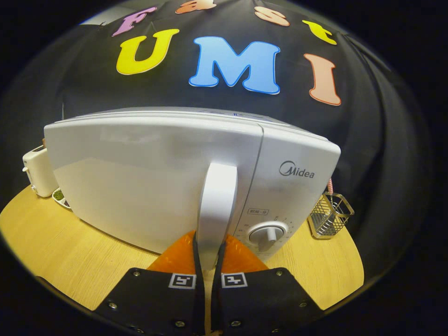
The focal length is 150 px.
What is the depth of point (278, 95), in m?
0.45
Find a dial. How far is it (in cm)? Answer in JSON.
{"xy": [266, 233], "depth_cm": 13.0}
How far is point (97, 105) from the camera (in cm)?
53.4
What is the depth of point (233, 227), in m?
0.14
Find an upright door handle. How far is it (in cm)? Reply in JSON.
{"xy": [217, 205], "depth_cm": 9.2}
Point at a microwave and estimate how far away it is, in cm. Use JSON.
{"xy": [167, 182], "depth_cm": 12.2}
